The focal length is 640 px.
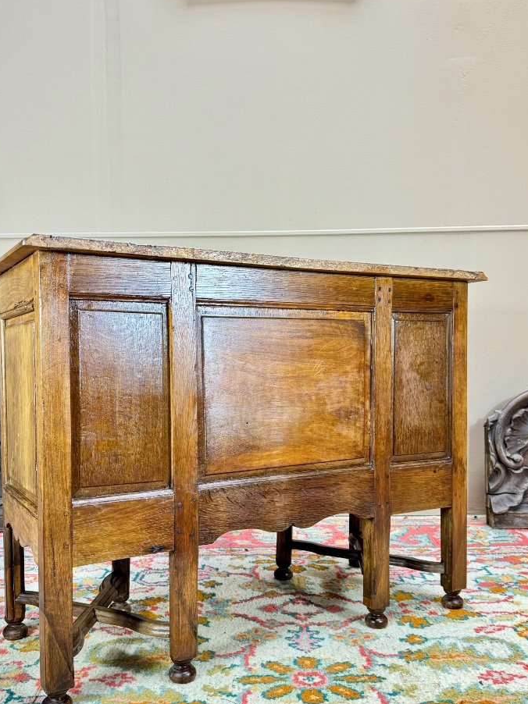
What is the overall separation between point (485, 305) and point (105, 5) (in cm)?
282

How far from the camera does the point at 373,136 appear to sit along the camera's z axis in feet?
12.6

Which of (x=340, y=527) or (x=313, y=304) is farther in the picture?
(x=340, y=527)

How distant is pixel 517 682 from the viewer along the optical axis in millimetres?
1757

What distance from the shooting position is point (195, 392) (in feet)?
5.86

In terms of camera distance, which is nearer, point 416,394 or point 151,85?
point 416,394

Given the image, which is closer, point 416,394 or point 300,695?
point 300,695

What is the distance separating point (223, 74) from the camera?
3799mm

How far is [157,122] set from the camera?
12.4ft

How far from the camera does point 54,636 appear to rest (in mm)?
1559

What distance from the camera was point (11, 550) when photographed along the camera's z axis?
2012mm

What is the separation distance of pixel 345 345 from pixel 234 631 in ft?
3.37

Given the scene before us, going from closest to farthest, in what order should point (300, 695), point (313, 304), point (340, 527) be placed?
point (300, 695), point (313, 304), point (340, 527)

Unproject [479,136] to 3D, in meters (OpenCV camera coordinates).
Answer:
(1.26, -1.26, 3.85)

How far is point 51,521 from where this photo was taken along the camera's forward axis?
155 cm

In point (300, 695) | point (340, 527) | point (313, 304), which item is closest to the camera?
point (300, 695)

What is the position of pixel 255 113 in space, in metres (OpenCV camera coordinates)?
(-0.05, -1.39, 3.80)

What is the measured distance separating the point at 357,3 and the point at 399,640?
136 inches

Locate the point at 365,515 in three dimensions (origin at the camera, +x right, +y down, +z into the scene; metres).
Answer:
(0.34, 0.55, 2.14)

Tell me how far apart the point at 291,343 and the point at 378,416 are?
1.37 feet

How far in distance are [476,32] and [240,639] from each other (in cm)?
357

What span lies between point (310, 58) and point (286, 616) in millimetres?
3084

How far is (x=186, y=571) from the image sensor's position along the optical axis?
176 centimetres
